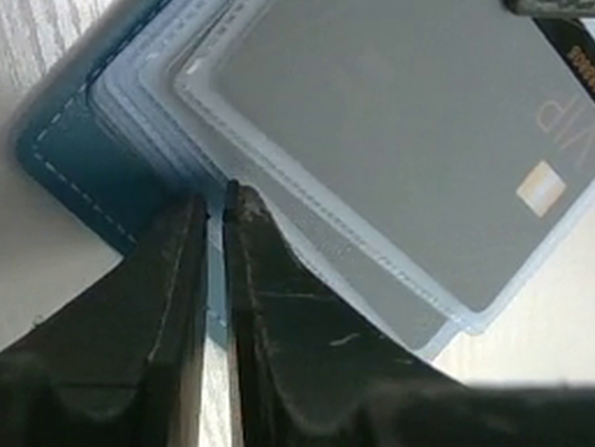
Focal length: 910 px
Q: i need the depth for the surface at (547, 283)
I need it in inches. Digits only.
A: 9.0
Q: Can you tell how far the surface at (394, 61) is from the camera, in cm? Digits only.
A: 15.4
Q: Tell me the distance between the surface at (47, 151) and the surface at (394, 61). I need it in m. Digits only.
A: 0.061
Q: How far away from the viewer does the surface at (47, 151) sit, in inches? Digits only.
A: 5.2
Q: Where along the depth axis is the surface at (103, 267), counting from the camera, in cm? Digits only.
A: 14.6
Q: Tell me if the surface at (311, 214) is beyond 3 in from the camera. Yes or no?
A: yes
